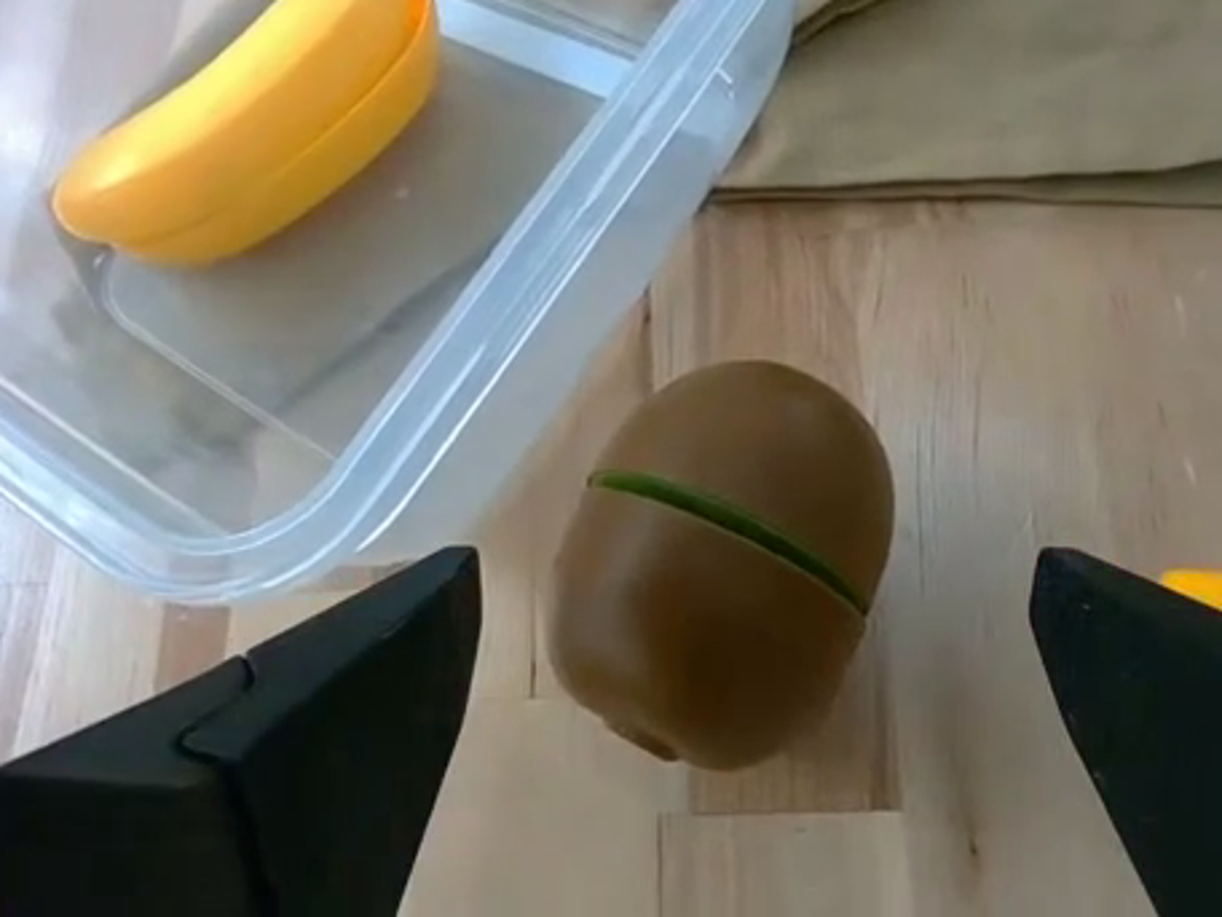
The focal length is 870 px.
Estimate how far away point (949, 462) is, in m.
0.172
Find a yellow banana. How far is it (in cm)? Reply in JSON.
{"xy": [194, 180], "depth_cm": 18.2}
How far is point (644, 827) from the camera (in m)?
0.158
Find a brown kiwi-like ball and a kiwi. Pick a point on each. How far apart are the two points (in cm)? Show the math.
Brown kiwi-like ball: pixel (724, 545), depth ≈ 12.7 cm
Kiwi: pixel (628, 483), depth ≈ 13.3 cm
Offset in the image plane ≈ 1.7 cm
Depth offset = 13.3 - 12.7 = 0.6 cm
Straight-line distance = √(offset in the image plane² + depth offset²) = √(1.7² + 0.6²) = 1.8 cm
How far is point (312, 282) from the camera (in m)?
0.203
